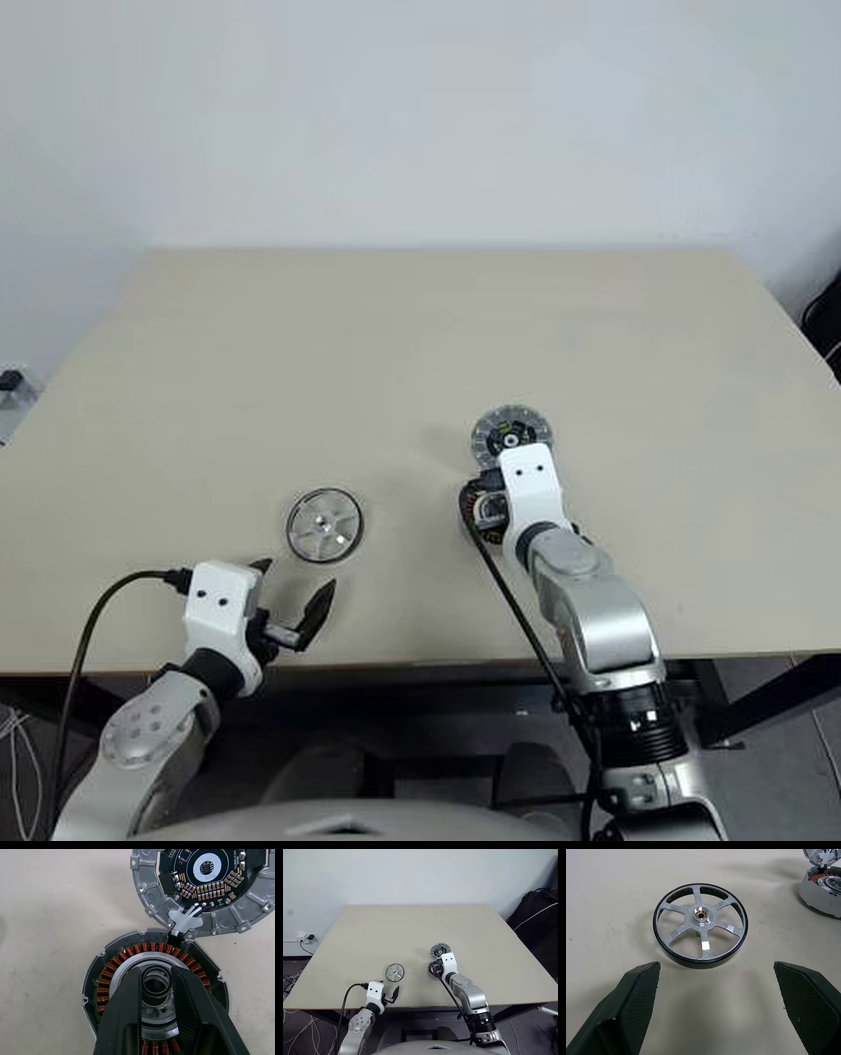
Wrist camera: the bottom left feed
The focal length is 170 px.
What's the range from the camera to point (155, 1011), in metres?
Somewhere near 0.102 metres.

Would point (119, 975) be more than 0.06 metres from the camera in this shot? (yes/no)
Yes

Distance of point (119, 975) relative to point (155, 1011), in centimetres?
Around 3.3 centimetres, point to point.

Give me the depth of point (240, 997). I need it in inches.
Somewhere near 5.0 inches.

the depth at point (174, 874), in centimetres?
10.7 centimetres from the camera.

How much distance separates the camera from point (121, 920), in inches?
About 6.4 inches from the camera.

